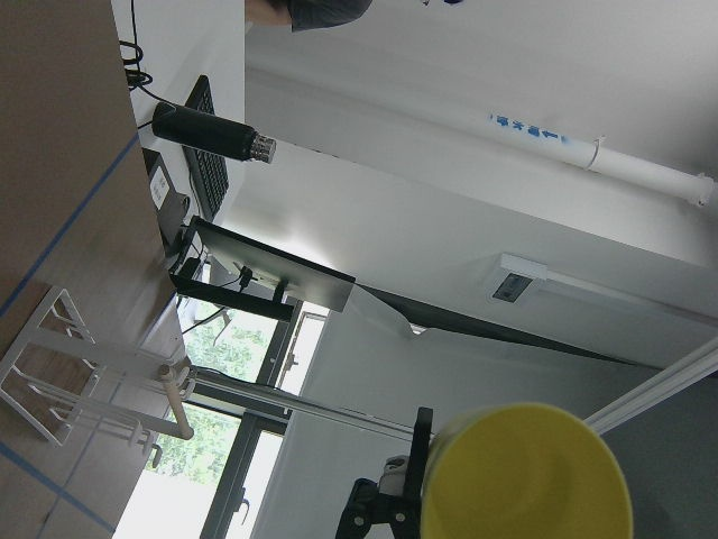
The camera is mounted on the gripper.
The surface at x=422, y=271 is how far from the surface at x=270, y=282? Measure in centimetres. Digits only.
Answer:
175.0
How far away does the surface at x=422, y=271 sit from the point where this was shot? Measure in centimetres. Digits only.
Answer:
288.0
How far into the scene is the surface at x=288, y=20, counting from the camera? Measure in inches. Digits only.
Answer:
64.9
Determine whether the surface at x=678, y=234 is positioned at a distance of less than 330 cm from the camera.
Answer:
Yes
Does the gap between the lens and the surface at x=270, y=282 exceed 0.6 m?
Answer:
Yes
